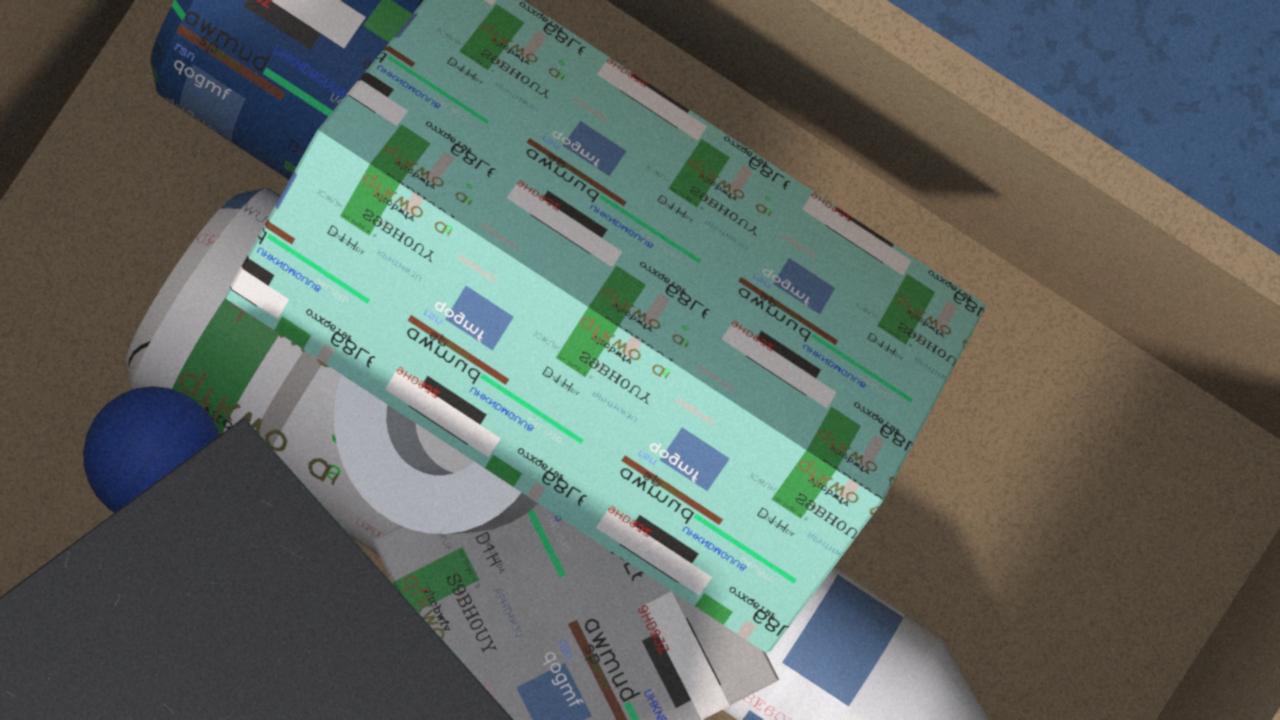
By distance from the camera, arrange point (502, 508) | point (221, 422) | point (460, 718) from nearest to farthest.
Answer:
point (460, 718)
point (502, 508)
point (221, 422)

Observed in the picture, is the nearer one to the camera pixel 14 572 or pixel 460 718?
pixel 460 718

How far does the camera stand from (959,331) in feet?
3.678

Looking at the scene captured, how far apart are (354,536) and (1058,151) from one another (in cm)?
27.2

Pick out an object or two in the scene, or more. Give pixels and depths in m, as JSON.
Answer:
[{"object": "ball", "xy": [142, 441], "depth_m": 1.191}]

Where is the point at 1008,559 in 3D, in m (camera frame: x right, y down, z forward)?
(0.111, 0.060, 1.275)

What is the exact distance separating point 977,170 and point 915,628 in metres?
0.153

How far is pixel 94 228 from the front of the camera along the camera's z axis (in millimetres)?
1281

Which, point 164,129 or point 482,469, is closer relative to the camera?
point 482,469

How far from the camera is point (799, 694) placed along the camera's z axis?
1.221 metres

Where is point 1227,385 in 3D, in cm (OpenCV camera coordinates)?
(17.3, 0.7, 124.1)

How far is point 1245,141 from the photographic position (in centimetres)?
128.8

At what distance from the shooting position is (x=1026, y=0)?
1291 millimetres

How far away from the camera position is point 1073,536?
1.276 meters

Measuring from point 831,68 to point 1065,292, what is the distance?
0.154 meters

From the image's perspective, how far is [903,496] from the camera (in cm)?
127.7

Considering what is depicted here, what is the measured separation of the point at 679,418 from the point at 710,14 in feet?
0.536

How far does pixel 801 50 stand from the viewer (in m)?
1.150
